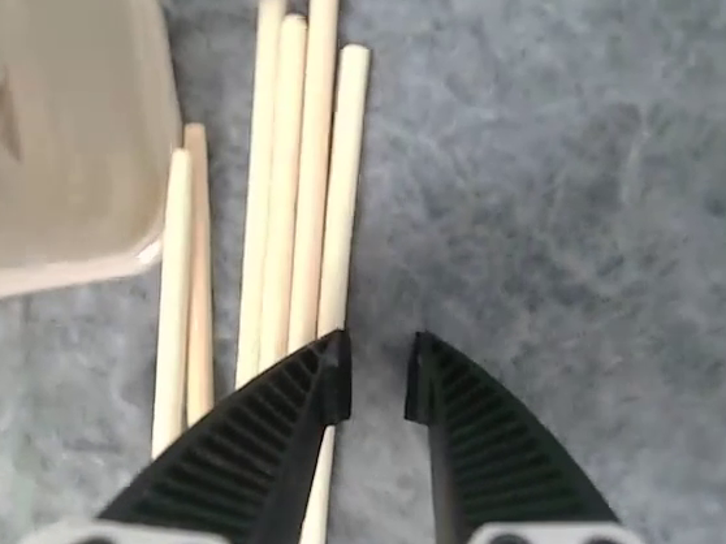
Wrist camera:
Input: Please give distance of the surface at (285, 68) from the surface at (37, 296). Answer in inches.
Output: 3.3 inches
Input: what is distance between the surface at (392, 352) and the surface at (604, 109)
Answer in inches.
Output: 2.6 inches
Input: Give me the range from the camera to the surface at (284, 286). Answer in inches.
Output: 5.0 inches
